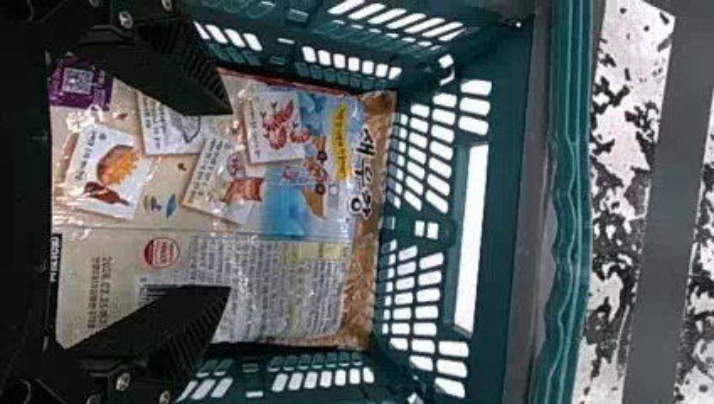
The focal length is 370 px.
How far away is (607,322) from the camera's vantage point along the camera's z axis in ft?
4.735

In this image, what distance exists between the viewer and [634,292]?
1.492 m

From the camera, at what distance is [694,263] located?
162.5 centimetres

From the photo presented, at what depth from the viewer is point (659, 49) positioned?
150.7 cm

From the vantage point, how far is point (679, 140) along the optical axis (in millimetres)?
1567

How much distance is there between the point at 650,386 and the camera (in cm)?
154.3

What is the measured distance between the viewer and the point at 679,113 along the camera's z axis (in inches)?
61.51

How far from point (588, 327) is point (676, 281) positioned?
0.546 m

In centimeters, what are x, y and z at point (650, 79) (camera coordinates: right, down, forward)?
(121.4, -49.9, 149.6)

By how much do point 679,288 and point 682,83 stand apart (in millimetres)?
897

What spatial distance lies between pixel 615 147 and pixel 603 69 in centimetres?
30.6

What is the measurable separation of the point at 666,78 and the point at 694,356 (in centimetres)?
124.6

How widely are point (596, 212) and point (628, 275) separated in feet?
1.060

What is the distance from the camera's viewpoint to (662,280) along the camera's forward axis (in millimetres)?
1554

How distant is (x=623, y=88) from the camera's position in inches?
56.80

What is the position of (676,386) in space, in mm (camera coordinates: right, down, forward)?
(1407, 823, 1602)

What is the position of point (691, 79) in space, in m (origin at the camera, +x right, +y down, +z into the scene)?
(1.459, -0.527, 1.583)

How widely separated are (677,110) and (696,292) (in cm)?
82.1
